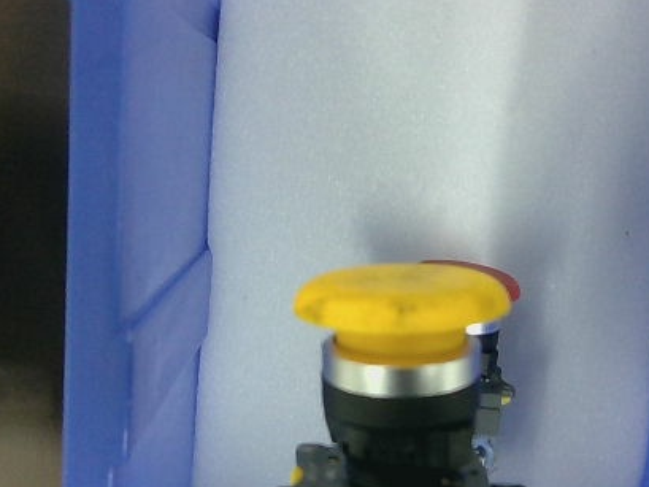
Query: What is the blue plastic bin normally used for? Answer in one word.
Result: Storage
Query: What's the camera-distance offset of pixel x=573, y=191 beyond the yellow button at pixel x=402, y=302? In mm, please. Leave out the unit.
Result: 129
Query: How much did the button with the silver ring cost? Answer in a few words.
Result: Can't tell from the photo.
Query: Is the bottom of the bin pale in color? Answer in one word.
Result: Yes
